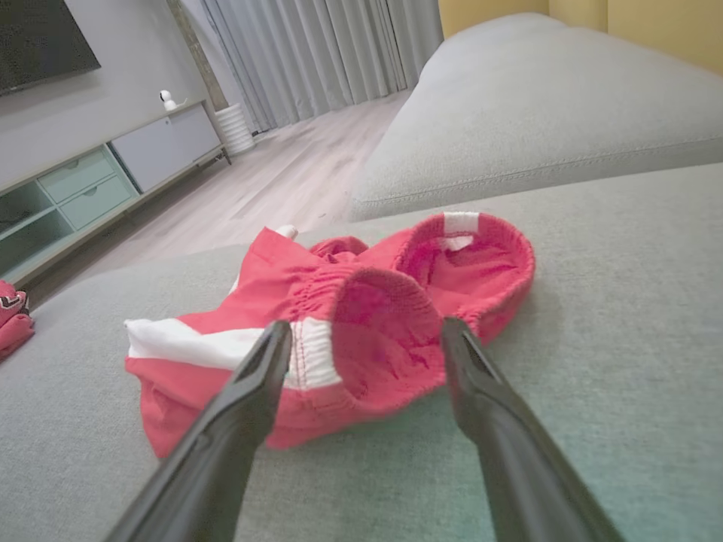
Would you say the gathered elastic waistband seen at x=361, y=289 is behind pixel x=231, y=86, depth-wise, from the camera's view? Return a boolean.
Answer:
False
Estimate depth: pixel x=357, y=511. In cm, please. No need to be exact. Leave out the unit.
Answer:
13
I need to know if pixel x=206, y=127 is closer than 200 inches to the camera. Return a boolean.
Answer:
True
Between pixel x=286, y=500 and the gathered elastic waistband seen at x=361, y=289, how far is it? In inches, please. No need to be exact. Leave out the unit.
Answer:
4
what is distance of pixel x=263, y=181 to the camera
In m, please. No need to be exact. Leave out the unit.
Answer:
2.25
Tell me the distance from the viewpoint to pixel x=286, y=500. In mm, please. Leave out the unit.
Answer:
144
